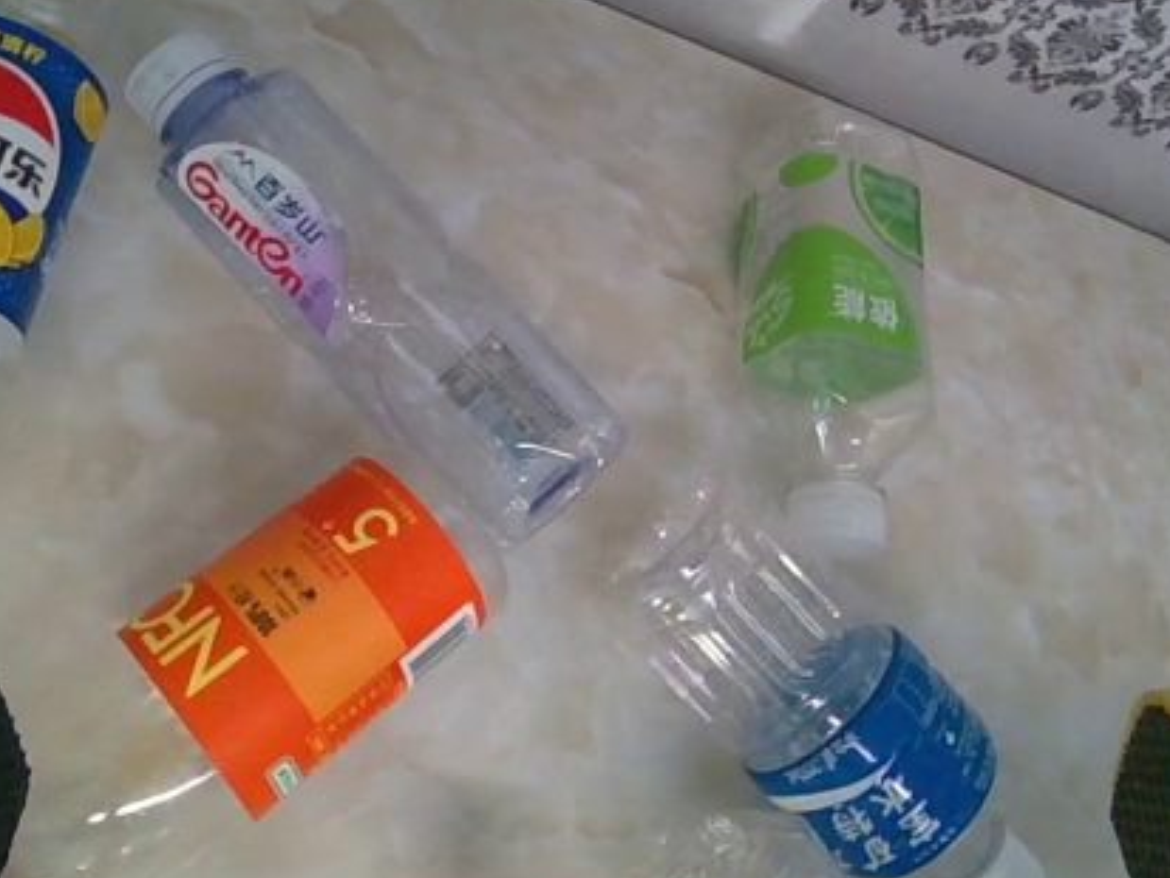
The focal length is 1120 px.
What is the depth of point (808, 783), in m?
0.296
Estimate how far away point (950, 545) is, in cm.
42.9
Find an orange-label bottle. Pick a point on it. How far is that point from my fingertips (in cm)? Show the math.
Where the fingertips would meet: at (565, 738), depth ≈ 9.4 cm
Orange-label bottle: at (276, 650), depth ≈ 26.2 cm
Forward = object depth − fingertip depth = 26.2 − 9.4 = 16.8 cm
Right of the fingertips ≈ -6.7 cm
Down from the fingertips ≈ 4.1 cm
Total distance = √(forward² + right² + down²) = √(16.8² + (-6.7)² + 4.1²) = 18.5 cm
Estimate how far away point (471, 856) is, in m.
0.320
